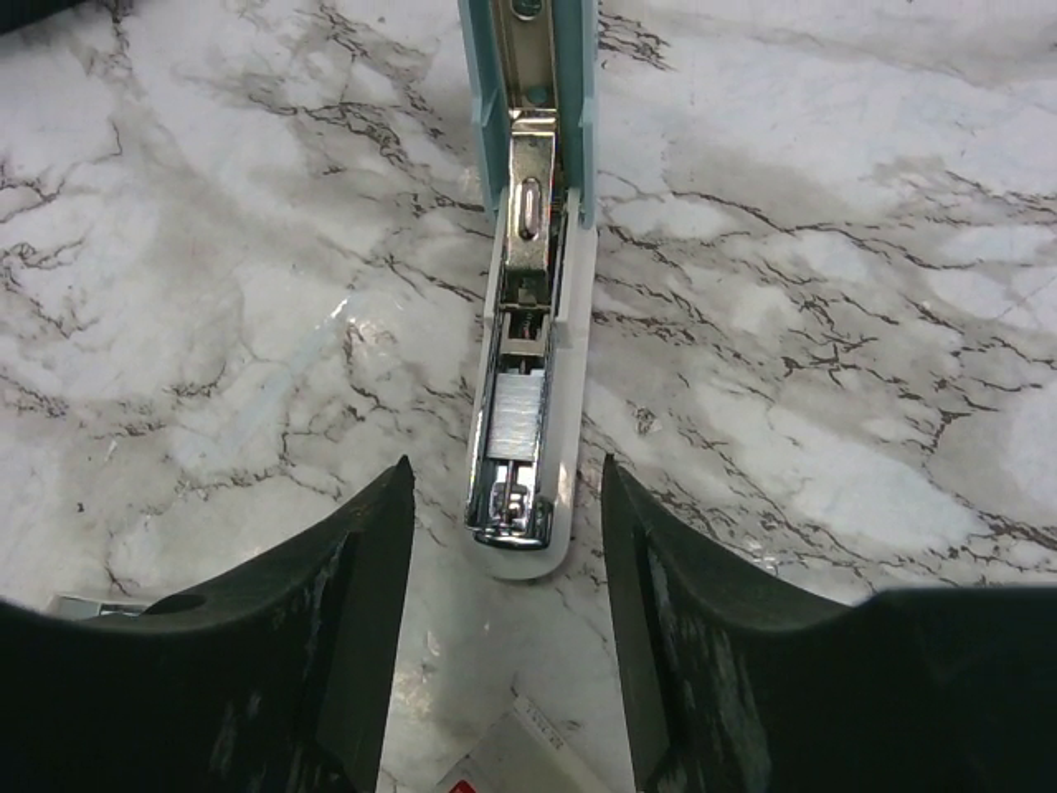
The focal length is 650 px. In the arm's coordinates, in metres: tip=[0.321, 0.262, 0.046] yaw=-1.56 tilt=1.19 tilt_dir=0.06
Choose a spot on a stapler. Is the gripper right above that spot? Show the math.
Stapler: at (530, 48)
Spot straight below the gripper: (511, 491)
Error right in the picture ≈ 0.011 m
Error up in the picture ≈ 0.089 m
Picture right, in the arm's axes = (cos(yaw), sin(yaw)) = (cos(-1.56), sin(-1.56)) = (0.011, -1.000)
Picture up, in the arm's axes = (-sin(yaw), cos(yaw)) = (1.000, 0.011)
Move = error right * picture right + error up * picture up = 0.011 * (0.011, -1.000) + 0.089 * (1.000, 0.011) = (0.089, -0.010) m
New position = tip + move = (0.321, 0.262) + (0.089, -0.010) = (0.410, 0.252) m
Distance to move = sqrt(0.089^2 + (-0.010)^2) = 0.090 m
Lined up (within 0.02 m)? 0.090 >= 0.02, so no
